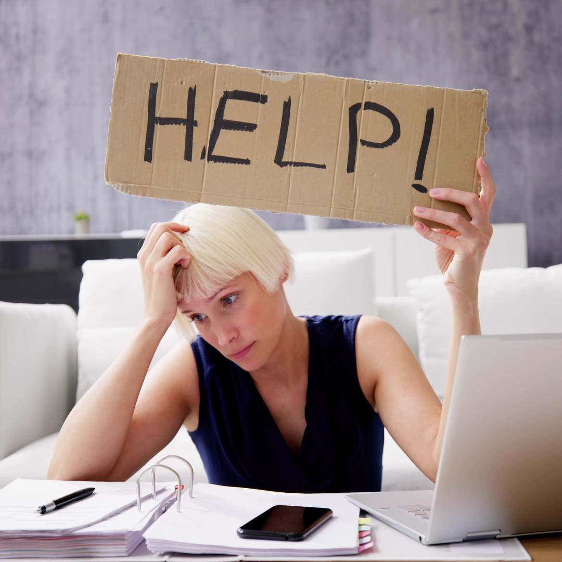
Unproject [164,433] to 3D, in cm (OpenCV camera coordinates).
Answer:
(-23, 30, 104)

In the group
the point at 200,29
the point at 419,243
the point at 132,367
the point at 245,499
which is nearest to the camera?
the point at 245,499

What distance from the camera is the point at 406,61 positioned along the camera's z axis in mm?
3197

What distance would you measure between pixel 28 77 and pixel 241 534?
3555 mm

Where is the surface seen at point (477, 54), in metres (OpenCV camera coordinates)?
(1.17, -1.35, 3.15)

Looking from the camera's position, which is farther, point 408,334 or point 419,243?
point 419,243

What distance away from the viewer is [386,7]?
320 centimetres

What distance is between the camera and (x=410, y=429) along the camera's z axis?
918 millimetres

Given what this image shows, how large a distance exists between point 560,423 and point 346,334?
0.63 meters

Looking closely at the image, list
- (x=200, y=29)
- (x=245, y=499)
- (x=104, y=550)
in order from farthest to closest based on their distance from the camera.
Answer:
(x=200, y=29) > (x=245, y=499) > (x=104, y=550)

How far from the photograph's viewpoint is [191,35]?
3277 mm

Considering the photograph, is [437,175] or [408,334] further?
[408,334]

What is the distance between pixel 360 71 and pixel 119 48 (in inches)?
59.7

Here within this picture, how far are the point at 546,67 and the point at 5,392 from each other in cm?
323

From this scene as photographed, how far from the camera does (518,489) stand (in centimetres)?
52

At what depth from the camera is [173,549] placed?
555 mm

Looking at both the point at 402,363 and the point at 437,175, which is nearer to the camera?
the point at 437,175

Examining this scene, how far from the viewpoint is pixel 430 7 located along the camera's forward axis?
3166 mm

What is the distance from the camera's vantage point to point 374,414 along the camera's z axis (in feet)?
3.56

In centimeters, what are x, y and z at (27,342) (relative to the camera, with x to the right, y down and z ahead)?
(-78, 19, 163)

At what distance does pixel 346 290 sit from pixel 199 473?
81 centimetres

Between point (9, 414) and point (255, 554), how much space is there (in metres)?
1.28

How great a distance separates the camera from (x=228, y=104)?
2.03ft
